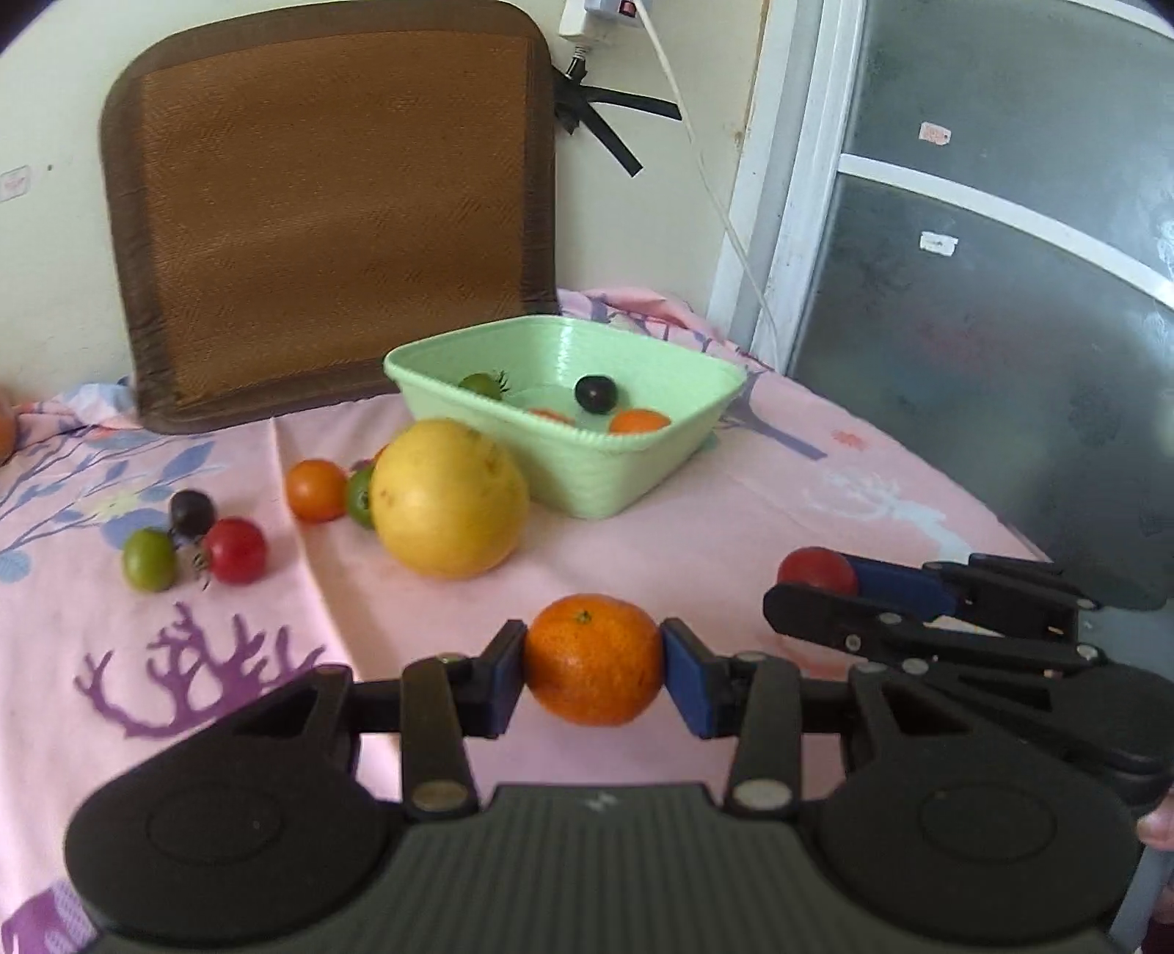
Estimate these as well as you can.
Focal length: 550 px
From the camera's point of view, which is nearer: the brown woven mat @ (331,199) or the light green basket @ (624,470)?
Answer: light green basket
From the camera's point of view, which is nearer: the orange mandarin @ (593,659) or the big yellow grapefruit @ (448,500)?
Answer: orange mandarin
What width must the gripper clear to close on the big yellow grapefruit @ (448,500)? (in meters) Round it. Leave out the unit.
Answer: 0.06
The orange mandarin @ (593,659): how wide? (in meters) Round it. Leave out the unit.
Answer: 0.03
